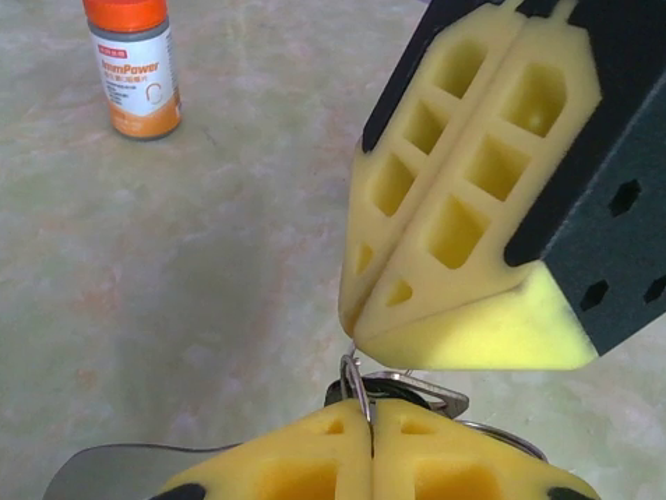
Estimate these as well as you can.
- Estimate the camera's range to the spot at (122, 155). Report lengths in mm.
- ~411 millimetres
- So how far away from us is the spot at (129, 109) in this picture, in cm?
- ~40 centimetres
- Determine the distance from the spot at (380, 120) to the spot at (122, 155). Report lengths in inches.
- ~14 inches
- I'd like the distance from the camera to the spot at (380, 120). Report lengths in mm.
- ~106 millimetres
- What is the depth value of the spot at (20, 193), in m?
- ~0.38 metres
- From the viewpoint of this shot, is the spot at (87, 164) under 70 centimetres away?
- Yes
